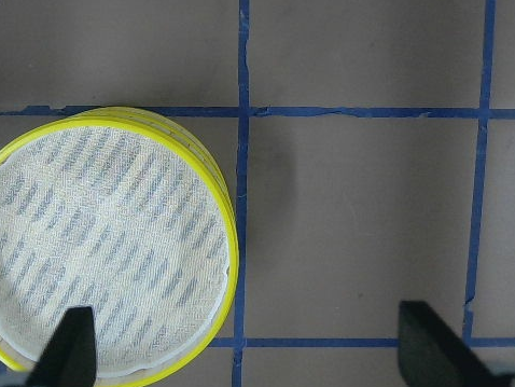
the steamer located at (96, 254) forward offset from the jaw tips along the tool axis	25.4 centimeters
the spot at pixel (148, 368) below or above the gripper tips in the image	below
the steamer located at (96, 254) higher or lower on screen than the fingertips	higher
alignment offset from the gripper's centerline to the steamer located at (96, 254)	10.6 centimeters to the left and 6.9 centimeters down
